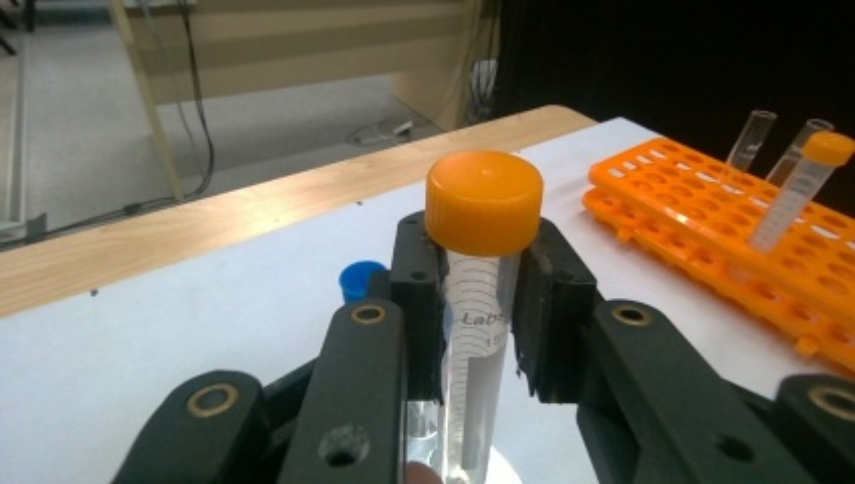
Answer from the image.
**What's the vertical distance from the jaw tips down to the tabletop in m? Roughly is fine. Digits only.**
0.15

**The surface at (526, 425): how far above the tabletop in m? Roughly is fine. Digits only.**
0.00

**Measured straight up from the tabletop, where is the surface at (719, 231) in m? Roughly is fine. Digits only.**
0.05

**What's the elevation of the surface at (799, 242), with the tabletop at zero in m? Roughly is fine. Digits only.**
0.05

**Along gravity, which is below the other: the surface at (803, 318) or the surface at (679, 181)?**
surface at (803, 318)

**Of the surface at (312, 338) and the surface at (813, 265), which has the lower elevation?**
surface at (312, 338)

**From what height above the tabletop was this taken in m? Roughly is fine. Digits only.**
0.22

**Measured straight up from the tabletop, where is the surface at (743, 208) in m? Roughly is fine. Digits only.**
0.05

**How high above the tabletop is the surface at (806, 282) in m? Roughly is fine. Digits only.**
0.05

